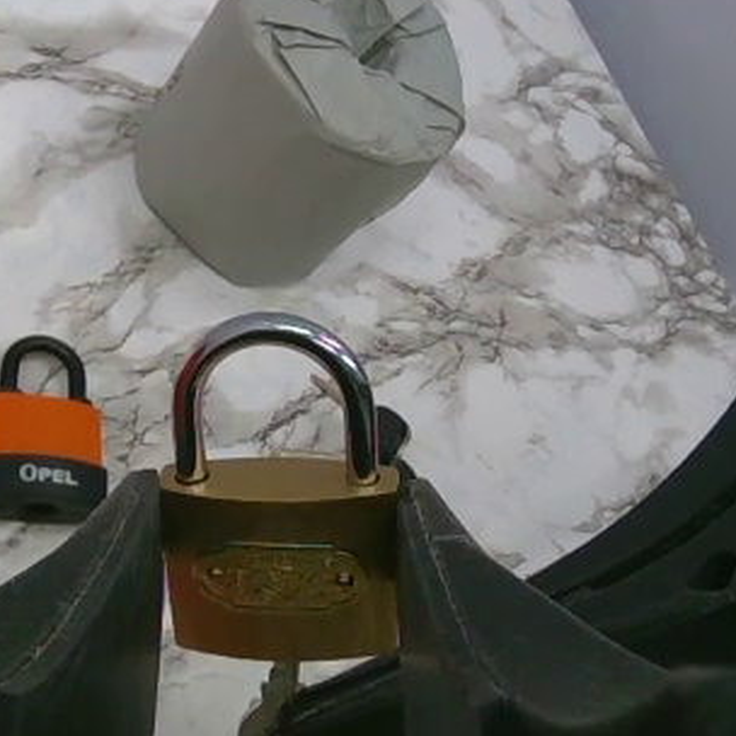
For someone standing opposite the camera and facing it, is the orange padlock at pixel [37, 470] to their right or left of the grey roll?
right
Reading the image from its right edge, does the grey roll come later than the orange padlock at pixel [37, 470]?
no
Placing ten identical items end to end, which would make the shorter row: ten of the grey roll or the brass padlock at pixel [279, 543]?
the brass padlock
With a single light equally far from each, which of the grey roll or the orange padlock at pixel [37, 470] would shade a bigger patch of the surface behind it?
the grey roll
